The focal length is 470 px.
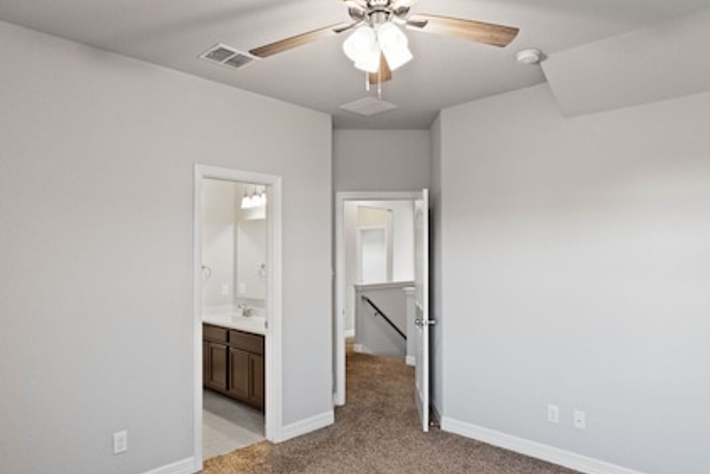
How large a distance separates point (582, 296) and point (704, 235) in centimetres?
77

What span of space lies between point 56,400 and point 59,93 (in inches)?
66.9

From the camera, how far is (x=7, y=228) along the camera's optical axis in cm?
239

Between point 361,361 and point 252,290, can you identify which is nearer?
point 252,290

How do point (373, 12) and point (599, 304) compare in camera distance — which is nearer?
point (373, 12)

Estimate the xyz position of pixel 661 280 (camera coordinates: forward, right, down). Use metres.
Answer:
(2.95, 1.89, 0.28)

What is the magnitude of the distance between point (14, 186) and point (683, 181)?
3.77 meters

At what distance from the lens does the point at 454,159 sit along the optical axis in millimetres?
4010

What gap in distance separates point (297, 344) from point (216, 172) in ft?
4.89

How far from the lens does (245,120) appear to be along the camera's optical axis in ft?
11.5

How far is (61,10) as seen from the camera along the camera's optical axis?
2.36m

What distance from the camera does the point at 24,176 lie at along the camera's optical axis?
2471 millimetres

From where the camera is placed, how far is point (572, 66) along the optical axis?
9.77 feet

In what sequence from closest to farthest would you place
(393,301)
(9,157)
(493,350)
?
(9,157), (493,350), (393,301)

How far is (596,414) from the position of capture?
315cm

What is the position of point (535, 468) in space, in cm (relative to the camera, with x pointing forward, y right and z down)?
(320, 126, 162)

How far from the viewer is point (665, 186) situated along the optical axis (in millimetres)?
2967

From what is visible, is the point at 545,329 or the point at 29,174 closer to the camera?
the point at 29,174

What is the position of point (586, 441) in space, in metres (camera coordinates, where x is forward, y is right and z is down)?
(3.18, 1.59, 1.41)

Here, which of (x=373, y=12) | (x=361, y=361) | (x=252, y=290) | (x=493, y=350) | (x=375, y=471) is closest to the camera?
(x=373, y=12)

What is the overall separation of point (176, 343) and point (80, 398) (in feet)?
2.08

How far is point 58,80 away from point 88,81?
0.52ft

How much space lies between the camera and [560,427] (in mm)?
3298
